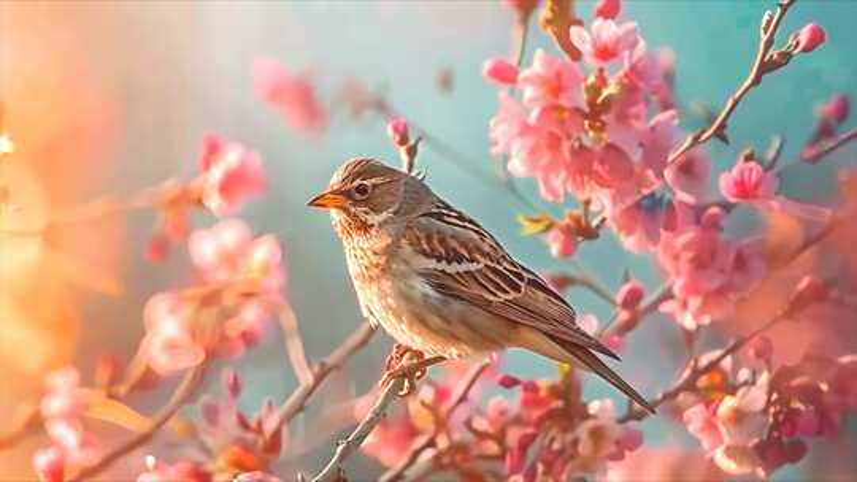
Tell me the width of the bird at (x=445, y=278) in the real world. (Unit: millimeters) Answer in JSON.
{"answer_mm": 60}
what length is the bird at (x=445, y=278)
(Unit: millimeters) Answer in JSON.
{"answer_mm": 138}
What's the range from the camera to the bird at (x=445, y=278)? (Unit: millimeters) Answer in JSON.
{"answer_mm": 674}
